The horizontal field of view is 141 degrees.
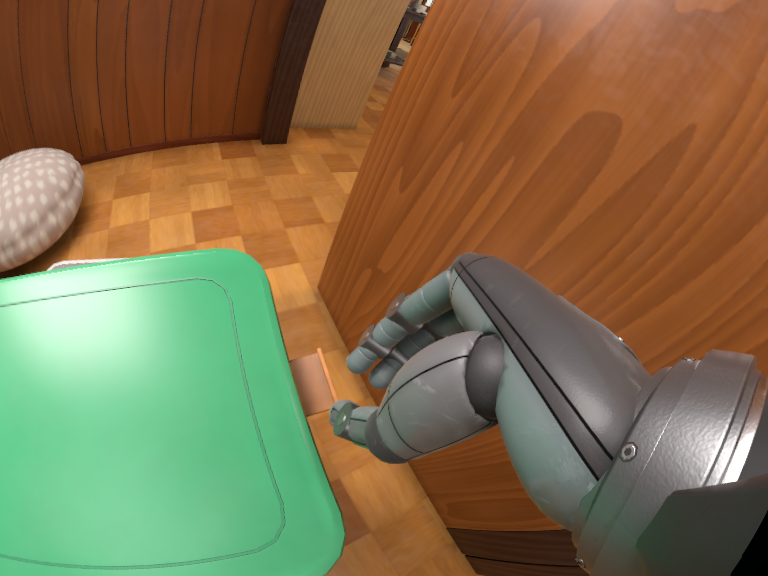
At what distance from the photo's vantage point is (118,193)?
75.5 centimetres

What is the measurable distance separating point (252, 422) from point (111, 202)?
1057 millimetres

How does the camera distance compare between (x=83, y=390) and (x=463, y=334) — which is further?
(x=83, y=390)

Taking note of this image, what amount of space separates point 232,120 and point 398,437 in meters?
1.34

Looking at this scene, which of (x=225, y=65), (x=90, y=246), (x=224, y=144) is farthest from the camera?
(x=224, y=144)

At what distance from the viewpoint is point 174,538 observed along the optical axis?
0.11m

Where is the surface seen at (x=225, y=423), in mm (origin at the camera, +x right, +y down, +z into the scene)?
(-98, 84, 163)

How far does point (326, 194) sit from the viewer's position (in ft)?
3.62

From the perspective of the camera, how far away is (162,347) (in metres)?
0.17

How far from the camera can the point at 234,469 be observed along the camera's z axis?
0.488 ft

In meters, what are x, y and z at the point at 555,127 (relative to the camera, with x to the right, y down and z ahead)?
(0.174, -0.163, 0.253)

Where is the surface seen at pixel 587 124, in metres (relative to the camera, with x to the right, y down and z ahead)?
(0.195, -0.156, 0.225)

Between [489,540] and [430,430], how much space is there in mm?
611

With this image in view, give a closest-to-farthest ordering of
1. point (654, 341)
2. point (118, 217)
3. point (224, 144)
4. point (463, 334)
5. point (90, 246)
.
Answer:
point (463, 334), point (654, 341), point (90, 246), point (118, 217), point (224, 144)

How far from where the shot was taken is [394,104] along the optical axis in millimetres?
437

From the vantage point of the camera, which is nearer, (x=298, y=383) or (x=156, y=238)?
(x=298, y=383)

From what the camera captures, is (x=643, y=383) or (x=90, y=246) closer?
(x=643, y=383)

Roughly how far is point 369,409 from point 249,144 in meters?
1.32

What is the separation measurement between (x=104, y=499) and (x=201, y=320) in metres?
0.14

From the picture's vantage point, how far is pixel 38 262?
1.664 ft

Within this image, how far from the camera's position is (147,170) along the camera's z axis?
856 millimetres

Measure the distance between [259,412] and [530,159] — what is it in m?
0.34

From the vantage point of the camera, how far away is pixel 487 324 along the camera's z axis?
0.308ft
